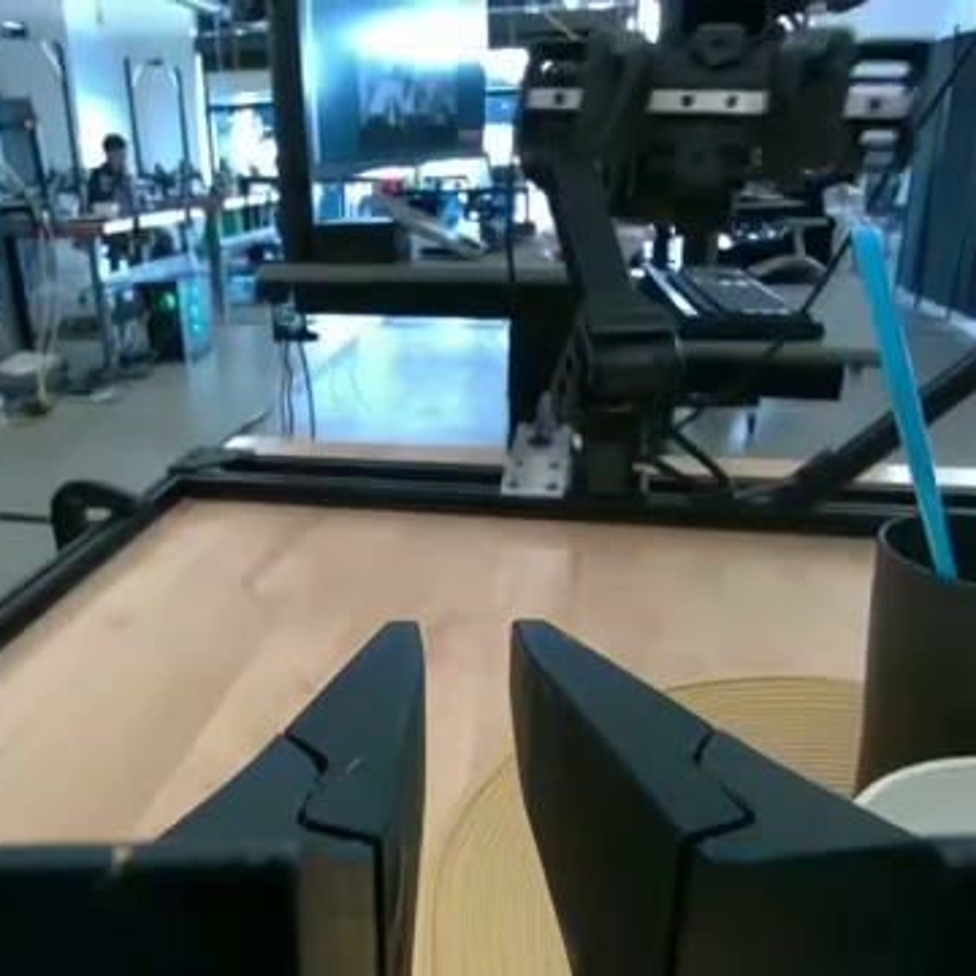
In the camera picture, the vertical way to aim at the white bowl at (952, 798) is down.
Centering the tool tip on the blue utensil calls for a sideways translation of seventeen centimetres to the right.
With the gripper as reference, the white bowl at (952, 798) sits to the right.
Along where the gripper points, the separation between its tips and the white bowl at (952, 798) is fifteen centimetres.
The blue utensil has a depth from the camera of twenty-nine centimetres.
